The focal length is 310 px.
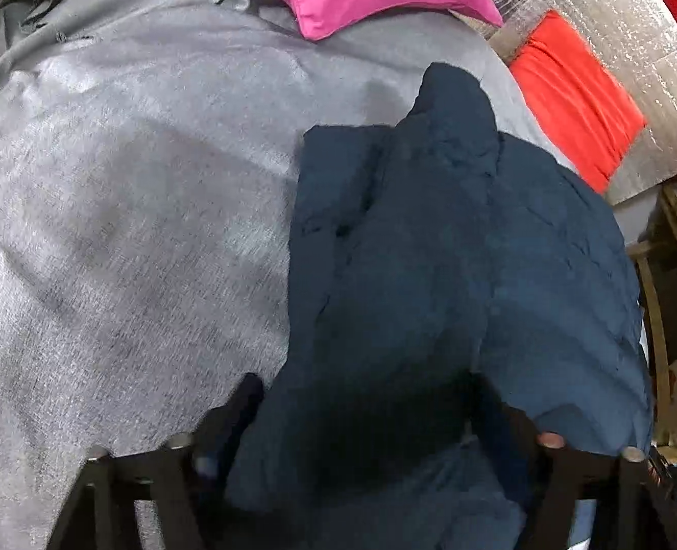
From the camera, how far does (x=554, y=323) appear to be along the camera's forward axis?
137 millimetres

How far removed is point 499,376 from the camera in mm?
112

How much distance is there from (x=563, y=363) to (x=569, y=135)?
0.668 meters

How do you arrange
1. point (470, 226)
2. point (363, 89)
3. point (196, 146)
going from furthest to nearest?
point (363, 89), point (196, 146), point (470, 226)

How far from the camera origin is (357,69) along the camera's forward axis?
24.2 cm

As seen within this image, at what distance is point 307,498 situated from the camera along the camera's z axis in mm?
76

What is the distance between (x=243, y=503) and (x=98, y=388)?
0.076 meters

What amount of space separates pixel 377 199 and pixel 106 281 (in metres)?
0.126

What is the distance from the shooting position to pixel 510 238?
0.505 feet

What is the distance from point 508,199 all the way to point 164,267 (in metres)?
0.190

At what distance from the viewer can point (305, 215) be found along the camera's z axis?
0.139 meters

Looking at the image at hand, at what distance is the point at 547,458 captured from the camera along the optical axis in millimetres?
55

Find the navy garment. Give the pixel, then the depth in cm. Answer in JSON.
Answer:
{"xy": [439, 261], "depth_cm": 11.4}

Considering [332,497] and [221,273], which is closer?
[332,497]

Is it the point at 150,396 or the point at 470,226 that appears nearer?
the point at 150,396

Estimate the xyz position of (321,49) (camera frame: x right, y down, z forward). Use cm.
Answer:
(-2.0, -20.6, 23.2)

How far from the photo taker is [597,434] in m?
0.111

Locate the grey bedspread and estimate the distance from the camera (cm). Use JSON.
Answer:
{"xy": [106, 199], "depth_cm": 12.2}

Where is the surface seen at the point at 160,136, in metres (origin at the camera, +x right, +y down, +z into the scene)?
(-0.103, -0.081, 0.146)
